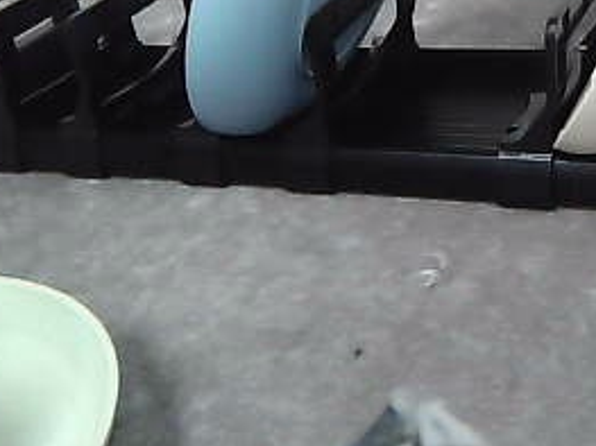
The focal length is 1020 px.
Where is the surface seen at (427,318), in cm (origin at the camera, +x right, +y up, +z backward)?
(4.5, -3.4, -35.7)

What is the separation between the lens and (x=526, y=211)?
400 mm

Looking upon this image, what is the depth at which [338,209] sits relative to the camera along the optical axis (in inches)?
17.04

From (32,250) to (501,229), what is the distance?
0.669 ft

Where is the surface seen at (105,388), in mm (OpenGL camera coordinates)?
(-59, -51, -325)

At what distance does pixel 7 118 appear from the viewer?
51.7 centimetres

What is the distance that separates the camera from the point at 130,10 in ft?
1.628

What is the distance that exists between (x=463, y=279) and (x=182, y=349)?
0.105m

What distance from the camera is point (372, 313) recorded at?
366 millimetres

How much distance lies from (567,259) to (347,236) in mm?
92

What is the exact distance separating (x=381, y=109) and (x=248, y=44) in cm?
11.8

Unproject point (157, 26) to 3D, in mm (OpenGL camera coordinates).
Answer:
(-84, 120, -636)

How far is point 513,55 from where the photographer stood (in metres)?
0.492

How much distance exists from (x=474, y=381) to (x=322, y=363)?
54 mm

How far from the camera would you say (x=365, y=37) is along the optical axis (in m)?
0.509

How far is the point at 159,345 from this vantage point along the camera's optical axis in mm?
379

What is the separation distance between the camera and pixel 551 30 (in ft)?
1.221
